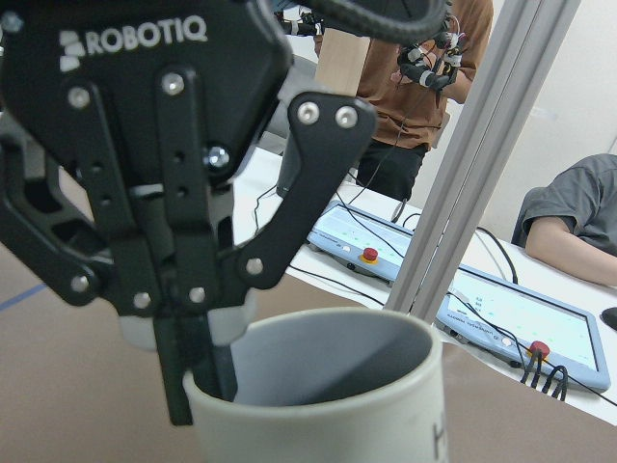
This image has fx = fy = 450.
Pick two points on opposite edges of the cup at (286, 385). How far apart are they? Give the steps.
True size ≈ 7.4 cm
Endpoints: (184, 385), (442, 385)
Apparent size = 442 - 184 = 258 px
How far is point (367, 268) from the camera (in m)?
0.87
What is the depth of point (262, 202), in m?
1.08
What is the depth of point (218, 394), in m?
0.14
